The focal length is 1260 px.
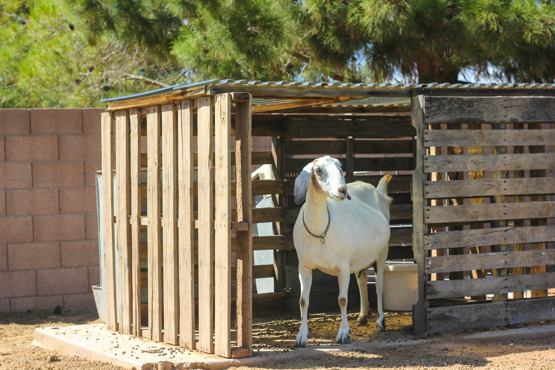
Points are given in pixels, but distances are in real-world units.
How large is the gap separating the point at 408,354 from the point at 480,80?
10923 millimetres

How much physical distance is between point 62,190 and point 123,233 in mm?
3711

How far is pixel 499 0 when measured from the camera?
699 inches

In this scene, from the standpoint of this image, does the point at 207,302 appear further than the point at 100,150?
No

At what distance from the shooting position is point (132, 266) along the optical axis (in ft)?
40.9

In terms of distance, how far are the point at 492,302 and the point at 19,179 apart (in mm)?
6313

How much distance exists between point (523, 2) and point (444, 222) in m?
6.63

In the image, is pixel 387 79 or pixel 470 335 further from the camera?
pixel 387 79

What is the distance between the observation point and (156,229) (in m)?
11.8

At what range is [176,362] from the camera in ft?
33.3

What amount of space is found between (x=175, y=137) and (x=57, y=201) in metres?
5.07

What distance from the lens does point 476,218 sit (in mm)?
12547

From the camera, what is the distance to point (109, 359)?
10914 mm

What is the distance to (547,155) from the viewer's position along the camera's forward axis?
13.1m

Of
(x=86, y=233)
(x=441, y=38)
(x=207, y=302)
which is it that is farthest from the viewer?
(x=441, y=38)

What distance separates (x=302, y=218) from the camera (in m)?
12.3

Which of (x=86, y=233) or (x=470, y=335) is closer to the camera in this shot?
(x=470, y=335)

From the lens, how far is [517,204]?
42.2ft

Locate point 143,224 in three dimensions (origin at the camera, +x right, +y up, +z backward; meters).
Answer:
(-1.30, -0.38, -12.25)

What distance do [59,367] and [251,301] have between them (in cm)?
182

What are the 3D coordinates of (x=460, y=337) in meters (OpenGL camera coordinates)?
(1.75, -1.46, -12.09)

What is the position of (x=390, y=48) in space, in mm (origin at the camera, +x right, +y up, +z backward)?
(1766, 2137, -19719)

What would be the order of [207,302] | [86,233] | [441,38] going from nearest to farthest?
1. [207,302]
2. [86,233]
3. [441,38]
